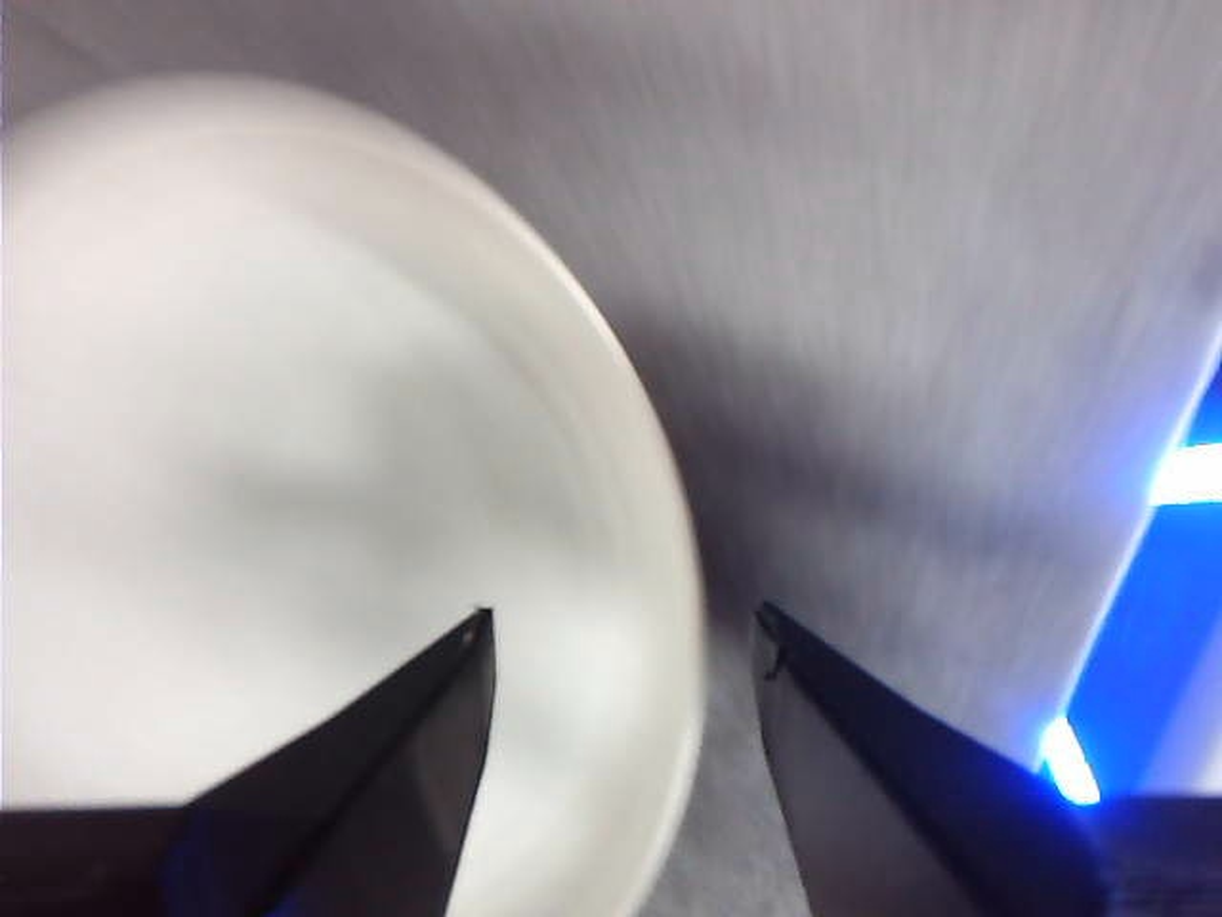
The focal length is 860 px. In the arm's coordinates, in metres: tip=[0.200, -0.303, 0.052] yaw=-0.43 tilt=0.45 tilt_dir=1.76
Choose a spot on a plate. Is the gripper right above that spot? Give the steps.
Plate: pixel (325, 415)
Going straight down, the gripper lands at: (667, 605)
Offset right in the image ≈ -0.077 m
Offset up in the image ≈ 0.037 m
Image right, in the arm's axes = (cos(yaw), sin(yaw)) = (cos(-0.43), sin(-0.43)) = (0.909, -0.417)
Image up, in the arm's axes = (-sin(yaw), cos(yaw)) = (0.417, 0.909)
Move = offset right × image right + offset up × image up = -0.077 × (0.909, -0.417) + 0.037 × (0.417, 0.909) = (-0.055, 0.066) m
Target = tip + move = (0.200, -0.303) + (-0.055, 0.066) = (0.145, -0.237) m
Length of the move = √((-0.055)² + 0.066²) = 0.086 m
Lined up (within 0.02 m)? 0.086 ≥ 0.02, so no
